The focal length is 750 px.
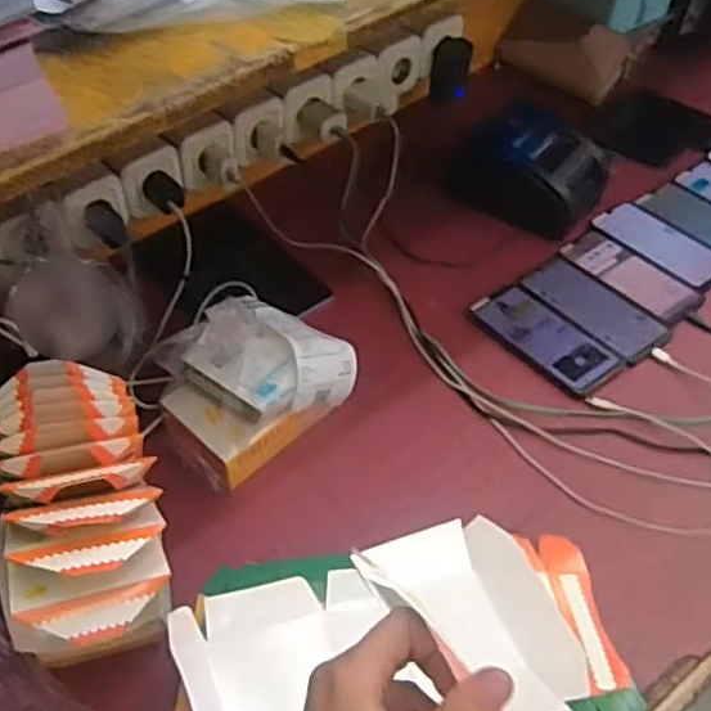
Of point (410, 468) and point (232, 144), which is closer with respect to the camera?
point (410, 468)

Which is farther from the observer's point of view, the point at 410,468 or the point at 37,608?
the point at 410,468

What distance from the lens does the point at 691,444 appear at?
819mm

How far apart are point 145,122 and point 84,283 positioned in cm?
34.0

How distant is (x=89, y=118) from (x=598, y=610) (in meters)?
0.570

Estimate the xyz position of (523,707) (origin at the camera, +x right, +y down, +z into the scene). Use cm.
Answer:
(12.8, 28.1, 60.8)

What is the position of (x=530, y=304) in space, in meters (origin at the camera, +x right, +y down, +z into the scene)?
(0.204, -0.060, 0.959)

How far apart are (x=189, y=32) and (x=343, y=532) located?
48.1 cm

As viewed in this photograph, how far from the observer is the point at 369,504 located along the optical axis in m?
0.779

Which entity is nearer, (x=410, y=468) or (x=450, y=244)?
(x=410, y=468)

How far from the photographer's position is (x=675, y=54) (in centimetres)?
137.5

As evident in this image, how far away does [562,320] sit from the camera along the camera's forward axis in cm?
93.8

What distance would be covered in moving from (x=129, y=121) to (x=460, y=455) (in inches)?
19.60

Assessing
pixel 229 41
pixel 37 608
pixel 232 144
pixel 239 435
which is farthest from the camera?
pixel 232 144

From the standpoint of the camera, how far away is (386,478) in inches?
31.37

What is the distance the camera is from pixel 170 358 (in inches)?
28.72

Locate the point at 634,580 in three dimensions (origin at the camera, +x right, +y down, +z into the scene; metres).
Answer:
(0.243, 0.204, 0.709)

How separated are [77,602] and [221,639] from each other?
169mm

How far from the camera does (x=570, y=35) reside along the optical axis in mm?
1262

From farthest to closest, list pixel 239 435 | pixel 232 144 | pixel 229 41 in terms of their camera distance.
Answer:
pixel 232 144 → pixel 239 435 → pixel 229 41

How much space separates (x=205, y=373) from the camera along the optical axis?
74.2cm

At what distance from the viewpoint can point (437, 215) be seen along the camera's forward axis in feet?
3.503

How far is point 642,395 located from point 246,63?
579mm
